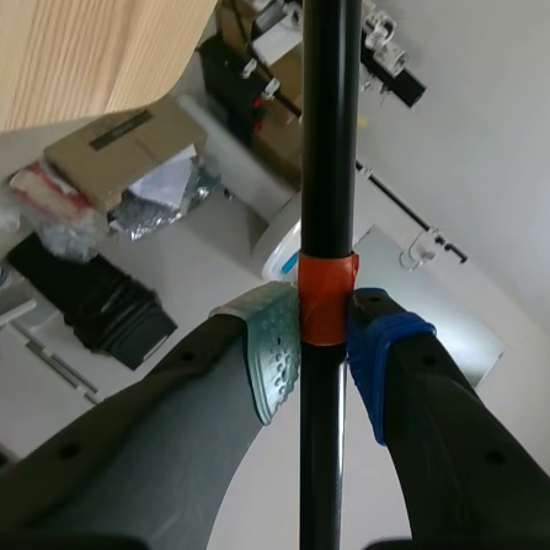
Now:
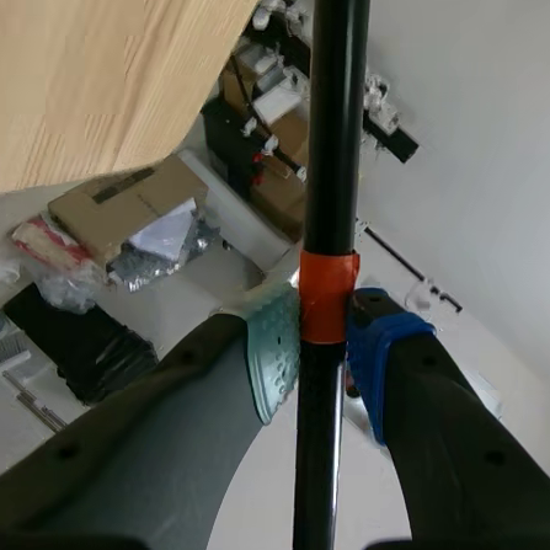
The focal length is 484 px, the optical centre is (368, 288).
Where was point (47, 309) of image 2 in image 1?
[50, 258]
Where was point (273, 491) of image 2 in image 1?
[279, 435]
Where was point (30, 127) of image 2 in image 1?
[14, 59]
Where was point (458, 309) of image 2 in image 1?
[463, 259]
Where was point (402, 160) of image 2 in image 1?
[409, 104]
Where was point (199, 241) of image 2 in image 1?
[201, 190]
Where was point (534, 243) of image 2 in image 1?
[542, 192]
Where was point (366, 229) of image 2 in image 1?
[369, 178]
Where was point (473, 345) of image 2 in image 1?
[476, 295]
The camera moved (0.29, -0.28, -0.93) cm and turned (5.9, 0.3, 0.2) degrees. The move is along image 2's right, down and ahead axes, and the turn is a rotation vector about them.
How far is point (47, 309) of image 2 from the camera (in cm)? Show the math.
In image 1: (50, 258)
Lens distortion: small
With the camera's turn undone = (50, 258) rotated by (-5.9, -0.3, -0.2) degrees = (47, 309)
Disparity in x = 47 - 47 = 0 px, too small to triangulate
Depth by eye: about 179.0 cm
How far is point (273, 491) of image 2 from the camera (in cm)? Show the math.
In image 1: (279, 435)
Lens distortion: small
With the camera's turn undone = (279, 435) rotated by (-5.9, -0.3, -0.2) degrees = (274, 492)
Disparity in x = 274 - 273 = 1 px, too small to triangulate
Depth by eye: about 205.9 cm
